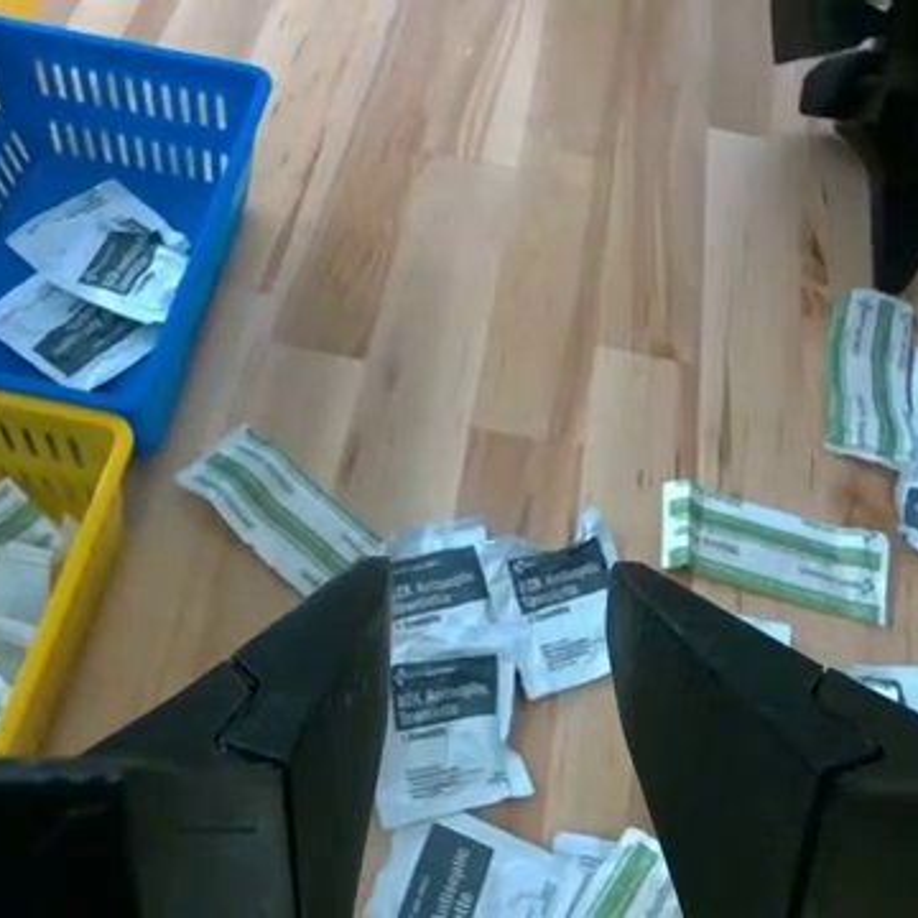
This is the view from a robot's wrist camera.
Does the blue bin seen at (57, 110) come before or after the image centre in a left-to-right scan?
before
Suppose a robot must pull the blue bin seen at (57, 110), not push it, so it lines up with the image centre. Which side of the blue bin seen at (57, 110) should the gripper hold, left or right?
right
